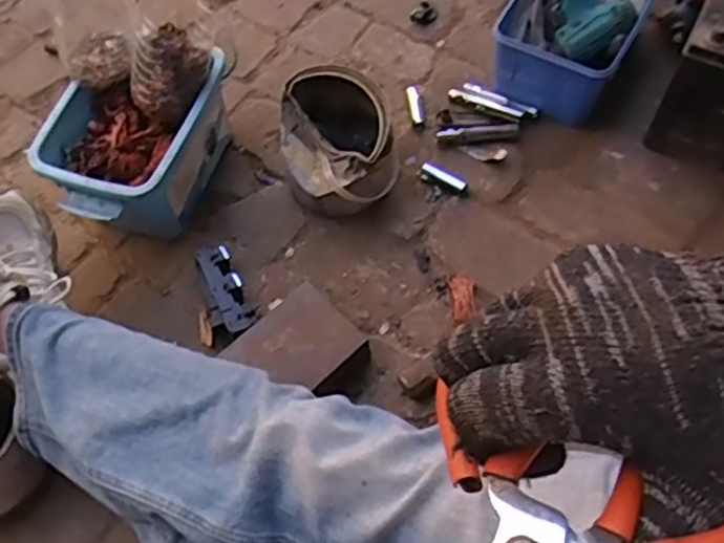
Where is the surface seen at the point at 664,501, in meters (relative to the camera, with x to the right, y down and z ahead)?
(0.097, 0.073, 0.222)

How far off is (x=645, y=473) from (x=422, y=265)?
726 millimetres

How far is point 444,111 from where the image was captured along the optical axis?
40.08 inches

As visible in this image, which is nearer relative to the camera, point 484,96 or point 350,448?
point 350,448

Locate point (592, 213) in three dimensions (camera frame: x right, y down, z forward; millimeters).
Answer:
(315, -80, 951)

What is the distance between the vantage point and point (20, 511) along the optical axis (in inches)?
32.78

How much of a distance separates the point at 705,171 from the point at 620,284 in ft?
2.732

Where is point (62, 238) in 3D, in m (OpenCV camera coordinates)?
(-0.439, -0.048, 1.018)

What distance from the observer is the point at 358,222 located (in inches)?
38.54

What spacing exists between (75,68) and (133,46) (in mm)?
79

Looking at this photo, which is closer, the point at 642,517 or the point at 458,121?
the point at 642,517

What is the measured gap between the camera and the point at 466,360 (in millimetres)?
245

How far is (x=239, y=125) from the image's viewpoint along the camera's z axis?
105.1 centimetres

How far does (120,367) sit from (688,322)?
0.578m

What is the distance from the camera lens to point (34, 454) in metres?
0.769

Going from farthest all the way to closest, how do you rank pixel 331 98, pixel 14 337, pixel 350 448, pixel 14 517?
pixel 331 98, pixel 14 517, pixel 14 337, pixel 350 448

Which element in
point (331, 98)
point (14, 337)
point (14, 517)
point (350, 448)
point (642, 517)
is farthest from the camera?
point (331, 98)

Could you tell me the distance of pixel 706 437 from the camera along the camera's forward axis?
21.8cm

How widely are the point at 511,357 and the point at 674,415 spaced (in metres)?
0.053

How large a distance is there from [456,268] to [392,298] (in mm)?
96

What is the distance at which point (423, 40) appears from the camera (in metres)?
1.077

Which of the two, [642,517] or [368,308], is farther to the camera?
[368,308]

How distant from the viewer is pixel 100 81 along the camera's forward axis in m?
0.899
